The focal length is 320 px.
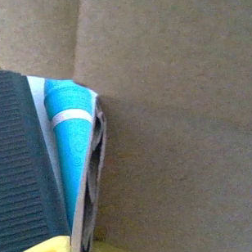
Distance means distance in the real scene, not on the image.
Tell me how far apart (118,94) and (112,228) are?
4.2 cm

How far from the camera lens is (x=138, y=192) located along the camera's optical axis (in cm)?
9.0

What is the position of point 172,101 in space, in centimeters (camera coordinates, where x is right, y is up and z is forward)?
(1.0, 0.5, 7.6)

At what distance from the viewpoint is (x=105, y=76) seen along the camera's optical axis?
70 mm

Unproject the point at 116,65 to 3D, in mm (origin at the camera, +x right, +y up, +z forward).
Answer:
(-2, 13, 68)

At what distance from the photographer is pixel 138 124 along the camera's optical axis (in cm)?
7.9

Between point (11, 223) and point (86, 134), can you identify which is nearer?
point (11, 223)

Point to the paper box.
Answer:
(210, 185)

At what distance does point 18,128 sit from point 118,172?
0.162 m

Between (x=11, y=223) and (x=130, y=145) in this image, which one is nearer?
(x=130, y=145)

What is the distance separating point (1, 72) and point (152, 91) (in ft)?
0.699

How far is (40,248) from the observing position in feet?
0.265

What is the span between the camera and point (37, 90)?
33.3 centimetres

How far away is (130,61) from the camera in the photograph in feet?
0.223

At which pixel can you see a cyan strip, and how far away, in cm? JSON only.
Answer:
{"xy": [71, 128], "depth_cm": 27.1}

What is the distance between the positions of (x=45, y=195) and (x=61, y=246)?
0.406 feet

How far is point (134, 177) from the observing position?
8.7cm

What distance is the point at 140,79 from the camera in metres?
0.071
